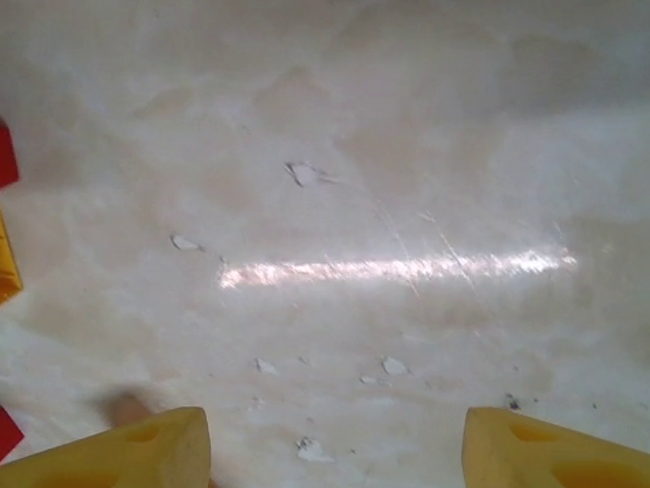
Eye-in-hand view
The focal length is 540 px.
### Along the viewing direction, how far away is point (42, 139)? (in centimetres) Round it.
18

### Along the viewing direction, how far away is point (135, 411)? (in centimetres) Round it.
23

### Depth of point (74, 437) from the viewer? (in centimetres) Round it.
25

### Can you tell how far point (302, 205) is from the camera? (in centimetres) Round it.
16

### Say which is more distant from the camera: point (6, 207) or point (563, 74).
point (6, 207)

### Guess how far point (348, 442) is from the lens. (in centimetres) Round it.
20

